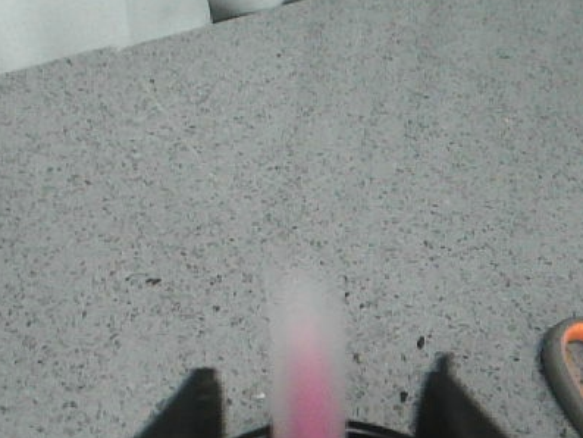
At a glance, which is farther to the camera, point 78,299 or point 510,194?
point 510,194

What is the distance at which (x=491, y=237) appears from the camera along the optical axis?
0.331 meters

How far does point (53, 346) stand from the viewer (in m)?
0.279

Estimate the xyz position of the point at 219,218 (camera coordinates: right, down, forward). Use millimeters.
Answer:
(-33, 0, 330)

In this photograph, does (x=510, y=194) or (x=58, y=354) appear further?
(x=510, y=194)

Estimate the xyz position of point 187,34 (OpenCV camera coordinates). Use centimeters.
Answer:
(-6.1, -10.8, 42.7)

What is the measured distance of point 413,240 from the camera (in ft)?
1.073

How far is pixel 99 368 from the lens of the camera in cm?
27.4

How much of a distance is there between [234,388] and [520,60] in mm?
273

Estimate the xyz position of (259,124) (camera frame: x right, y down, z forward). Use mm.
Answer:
(-17, -49, 377)

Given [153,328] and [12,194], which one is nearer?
[153,328]

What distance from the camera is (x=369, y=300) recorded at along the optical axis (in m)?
0.303

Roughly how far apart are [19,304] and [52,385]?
0.040 meters

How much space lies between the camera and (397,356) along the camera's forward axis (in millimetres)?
285

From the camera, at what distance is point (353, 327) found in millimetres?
294

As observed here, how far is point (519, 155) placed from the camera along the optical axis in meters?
0.370

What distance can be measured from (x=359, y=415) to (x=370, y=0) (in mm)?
295

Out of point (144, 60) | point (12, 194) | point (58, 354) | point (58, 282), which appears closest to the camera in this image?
point (58, 354)

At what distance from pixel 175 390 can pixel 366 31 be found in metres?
0.264

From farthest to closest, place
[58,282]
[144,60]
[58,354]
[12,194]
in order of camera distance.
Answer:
[144,60], [12,194], [58,282], [58,354]

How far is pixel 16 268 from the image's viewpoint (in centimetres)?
30.3

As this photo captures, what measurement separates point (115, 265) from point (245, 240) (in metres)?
0.056

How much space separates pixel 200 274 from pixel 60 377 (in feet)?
0.224
